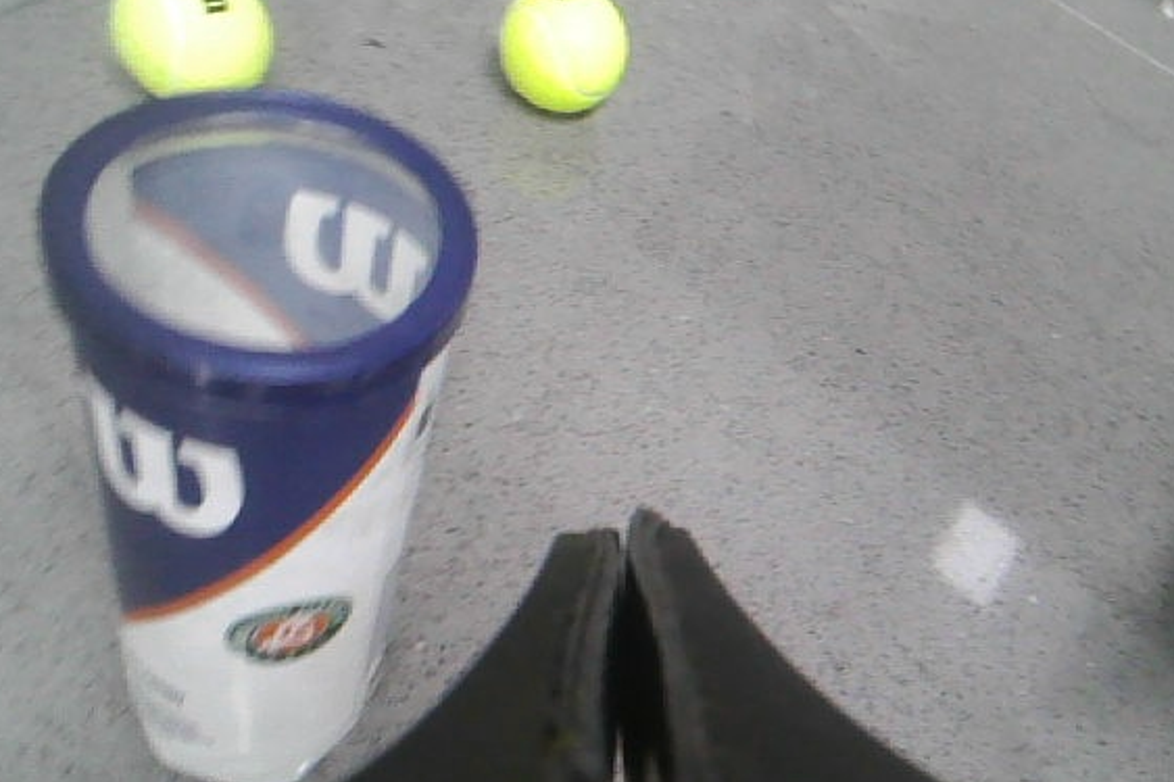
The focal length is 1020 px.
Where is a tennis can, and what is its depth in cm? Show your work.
Position in the image: (255, 449)
Edges: (96, 467), (434, 401)
Apparent span = √((434 − 96)² + (467 − 401)²) = 344 px
Physical span ≈ 6.5 cm
Distance from the camera = focal length × physical span ÷ apparent span = 1020 × 6.5 ÷ 344 = 19.3 cm
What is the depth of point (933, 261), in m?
0.56
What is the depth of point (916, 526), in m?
0.45
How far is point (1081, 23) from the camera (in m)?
0.76
